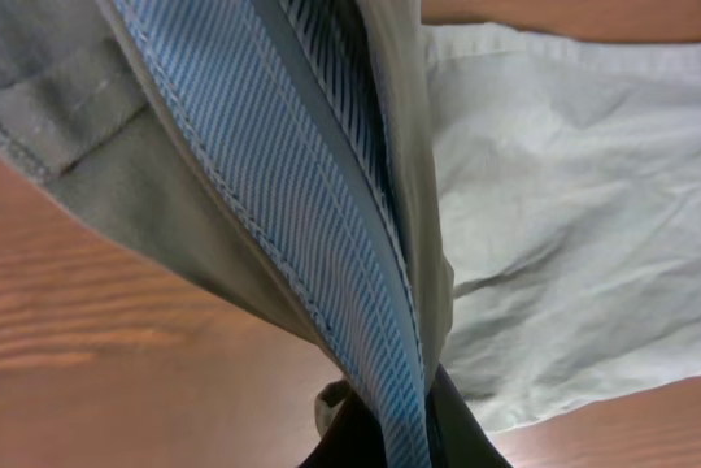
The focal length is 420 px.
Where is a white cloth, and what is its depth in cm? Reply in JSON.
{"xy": [636, 272], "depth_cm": 31.4}
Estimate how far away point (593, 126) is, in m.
0.321
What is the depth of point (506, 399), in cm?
30.1
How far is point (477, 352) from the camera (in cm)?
30.2
